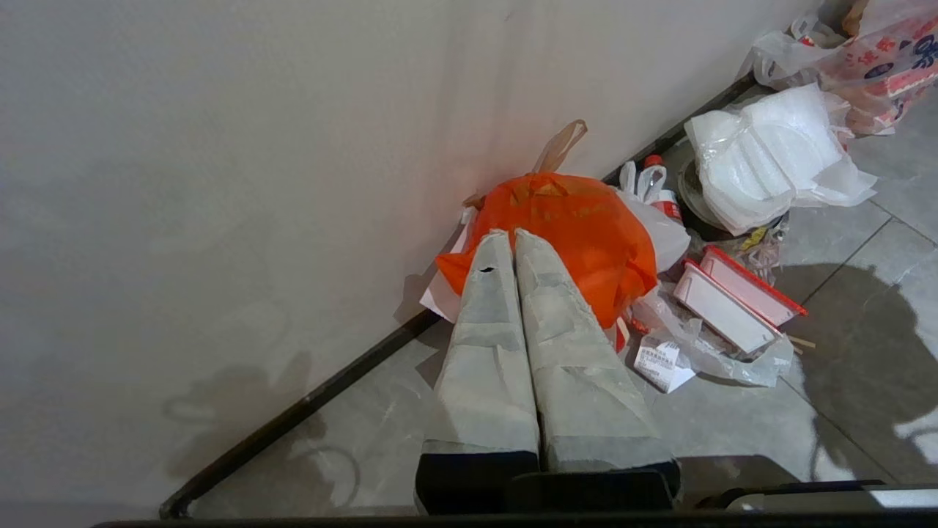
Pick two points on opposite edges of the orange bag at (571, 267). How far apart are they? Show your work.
Real size ≈ 20.1 cm
Edges: (500, 184), (615, 318)
Size in pixels = √((615 − 500)² + (318 − 184)²) = 177 px
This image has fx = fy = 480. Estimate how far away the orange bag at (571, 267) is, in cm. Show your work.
Depth = focal length × real size ÷ size in pixels = 480 × 20.1 ÷ 177 = 54.5 cm
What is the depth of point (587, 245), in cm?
49.9
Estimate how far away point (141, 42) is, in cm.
25.0
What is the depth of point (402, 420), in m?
0.724
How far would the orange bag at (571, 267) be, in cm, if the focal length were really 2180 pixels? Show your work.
Depth = focal length × real size ÷ size in pixels = 2180 × 20.1 ÷ 177 = 247.6 cm
